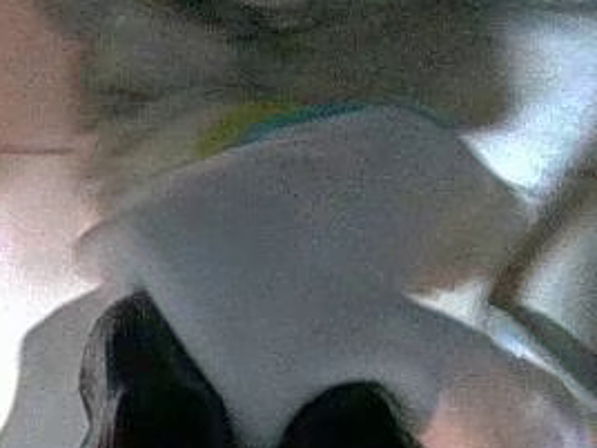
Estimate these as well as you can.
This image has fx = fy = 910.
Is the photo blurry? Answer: Yes, the photo is blurry and grainy.
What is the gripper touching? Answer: The dark fingertips at the bottom seem to be against a large, smooth grey object, though the blur makes contact hard to confirm.
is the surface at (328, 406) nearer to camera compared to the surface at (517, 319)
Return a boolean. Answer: True
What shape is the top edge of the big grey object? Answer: Its top edge is a gently curved arc.
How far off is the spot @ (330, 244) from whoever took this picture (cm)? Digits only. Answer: 9.8
